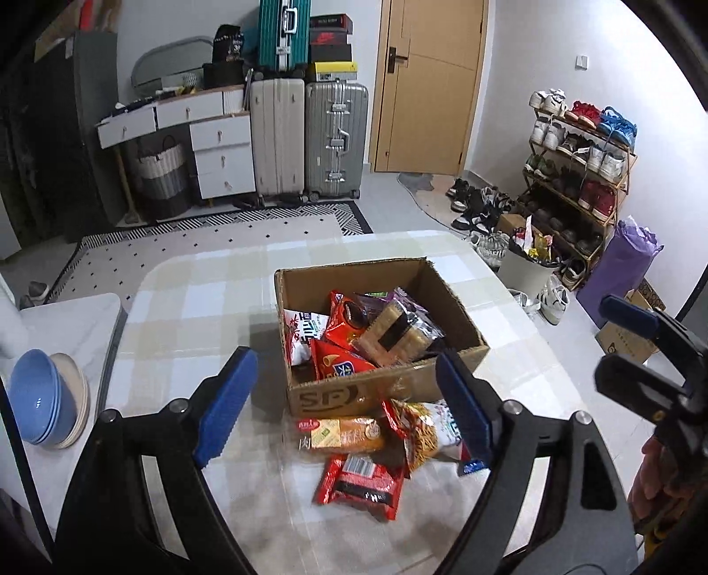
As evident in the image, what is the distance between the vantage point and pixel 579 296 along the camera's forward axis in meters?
1.32

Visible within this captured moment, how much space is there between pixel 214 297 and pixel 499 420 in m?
0.49

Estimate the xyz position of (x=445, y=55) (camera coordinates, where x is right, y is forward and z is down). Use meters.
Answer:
(0.883, 1.767, -2.079)

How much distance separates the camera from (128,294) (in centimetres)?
105.3

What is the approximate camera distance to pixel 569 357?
1020 millimetres

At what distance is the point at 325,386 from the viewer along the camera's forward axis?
225 mm

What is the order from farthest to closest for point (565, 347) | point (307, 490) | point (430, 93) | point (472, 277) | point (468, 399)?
point (430, 93)
point (565, 347)
point (472, 277)
point (307, 490)
point (468, 399)

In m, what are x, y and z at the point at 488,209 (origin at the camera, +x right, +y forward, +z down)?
(1.072, 1.872, -0.543)

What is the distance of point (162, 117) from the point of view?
111.7 centimetres

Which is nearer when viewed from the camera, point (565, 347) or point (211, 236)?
point (565, 347)

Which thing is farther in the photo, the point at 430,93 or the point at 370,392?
the point at 430,93

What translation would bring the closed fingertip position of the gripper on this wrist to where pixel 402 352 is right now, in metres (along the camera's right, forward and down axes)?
(0.058, 0.167, 0.049)

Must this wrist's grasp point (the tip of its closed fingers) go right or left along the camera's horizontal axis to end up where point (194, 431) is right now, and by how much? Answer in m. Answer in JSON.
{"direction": "left", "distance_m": 0.046}

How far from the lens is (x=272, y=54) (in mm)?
1136

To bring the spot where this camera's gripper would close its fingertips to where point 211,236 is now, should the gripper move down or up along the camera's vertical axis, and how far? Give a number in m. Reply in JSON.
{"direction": "up", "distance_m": 0.293}

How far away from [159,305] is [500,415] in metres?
0.55

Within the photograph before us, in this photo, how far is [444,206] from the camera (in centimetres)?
200.2

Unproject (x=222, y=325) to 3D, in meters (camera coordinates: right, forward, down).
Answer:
(-0.214, 0.414, 0.077)

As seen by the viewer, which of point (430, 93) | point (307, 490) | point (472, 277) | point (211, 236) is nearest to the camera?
point (307, 490)

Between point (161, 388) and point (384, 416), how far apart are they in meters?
0.32

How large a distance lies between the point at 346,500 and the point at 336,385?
0.15 m

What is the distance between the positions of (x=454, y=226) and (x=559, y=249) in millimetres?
819

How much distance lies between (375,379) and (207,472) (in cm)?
24.6

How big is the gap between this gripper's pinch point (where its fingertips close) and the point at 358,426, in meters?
0.18

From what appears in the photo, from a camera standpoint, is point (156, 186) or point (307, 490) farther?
point (156, 186)

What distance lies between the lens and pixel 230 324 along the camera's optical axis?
417 millimetres

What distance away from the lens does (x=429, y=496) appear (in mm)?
209
